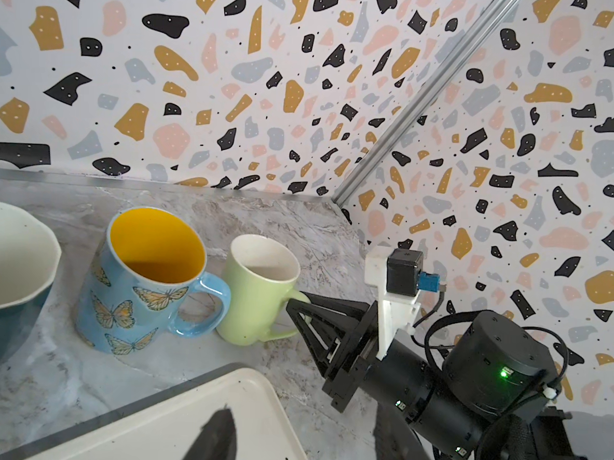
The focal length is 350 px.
[request] Give the depth of the point at (452, 387) relative to the camera. (in centimeters) No need to be exact. Spell it out.
[reply] thirty centimetres
[request] For this image, determine the depth of the point at (599, 187). (in centimeters) No need to be exact. Spell it out.
[reply] sixty-four centimetres
[request] Please tell me the depth of the point at (76, 190) as seen from the camera. (in centimeters) No need to be exact. Spell it out.
[reply] forty-three centimetres
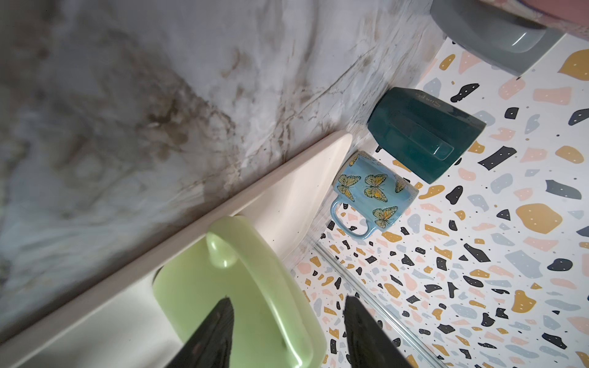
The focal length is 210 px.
[request] Give the depth of the point at (417, 251) relative to the camera. (in centimeters) No need to be exact. Spell it out.
[reply] sixty-four centimetres
[request] For this image, determine the depth of the point at (331, 167). (in centimeters) No need to be exact. Spell it out.
[reply] twenty-seven centimetres
[request] Please tell me the depth of the point at (377, 185) as seen from the camera. (in centimeters) No need to be exact. Spell it out.
[reply] thirty-two centimetres
